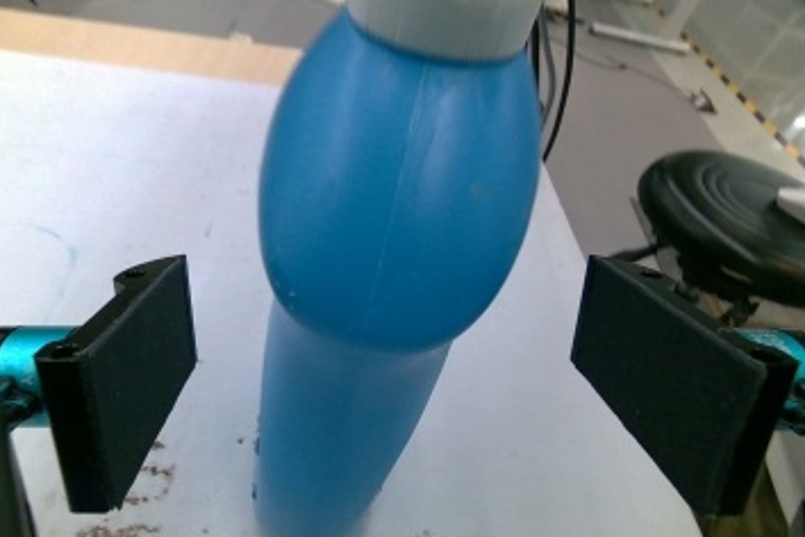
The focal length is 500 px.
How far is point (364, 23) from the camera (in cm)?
8.3
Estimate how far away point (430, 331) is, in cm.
8.8
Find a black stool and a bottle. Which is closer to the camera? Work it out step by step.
Black stool: pixel (751, 253), depth ~ 67.8 cm
Bottle: pixel (399, 169), depth ~ 8.0 cm
Depths: 8.0 < 67.8
Closer to the camera: bottle
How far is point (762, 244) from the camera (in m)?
0.687
